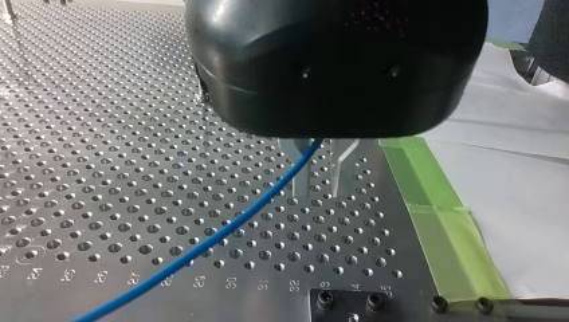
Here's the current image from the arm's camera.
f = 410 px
(1) What's the depth to the spot at (200, 167)?
Options: 56.4 cm | 23.1 cm | 36.1 cm
Solution: 36.1 cm
(2) I want the depth gap: how far behind the spot at (464, 184) is the spot at (27, 54)?
Options: 15.5 cm | 7.3 cm
Solution: 15.5 cm
(3) Report the depth value at the spot at (23, 22).
Options: 63.3 cm | 124.2 cm
Solution: 63.3 cm
(4) How far from the spot at (23, 22) is the spot at (464, 184)?
Options: 67.5 cm | 124.4 cm
Solution: 67.5 cm
(5) Camera-to-spot at (415, 199) range?
Options: 61.9 cm | 196.1 cm | 34.8 cm | 110.2 cm
Solution: 34.8 cm
(6) distance camera the spot at (90, 301)
Options: 23.8 cm | 12.7 cm
Solution: 23.8 cm
(7) Between the spot at (423, 216) and the spot at (27, 54), what's the distance?
Options: 347.1 cm | 185.2 cm | 52.7 cm | 98.8 cm
Solution: 52.7 cm
(8) Q: distance between the spot at (415, 199) and the spot at (200, 167)?
Options: 18.9 cm | 33.8 cm
Solution: 18.9 cm
